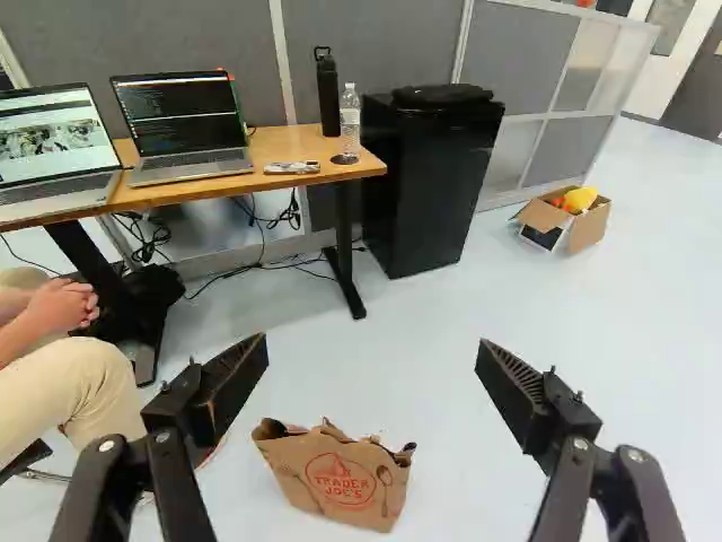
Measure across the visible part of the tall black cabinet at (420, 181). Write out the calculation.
Actual size ≈ 57.5 cm
Edges: (363, 181), (483, 181)
Size in the image = 483 − 363 = 120 px
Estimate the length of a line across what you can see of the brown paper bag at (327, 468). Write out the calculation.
Actual size ≈ 35.9 cm
Edges: (257, 447), (406, 492)
Size in the image = √((406 − 257)² + (492 − 447)²) = 156 px
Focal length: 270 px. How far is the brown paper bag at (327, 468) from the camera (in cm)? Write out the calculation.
Depth = focal length × actual size / size in the image = 270 × 35.9 / 156 = 62.1 cm
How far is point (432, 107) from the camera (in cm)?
97.1
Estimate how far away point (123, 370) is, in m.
0.503
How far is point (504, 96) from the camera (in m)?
1.485
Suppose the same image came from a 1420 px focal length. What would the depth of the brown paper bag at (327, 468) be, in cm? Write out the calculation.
Depth = focal length × actual size / size in the image = 1420 × 35.9 / 156 = 326.8 cm
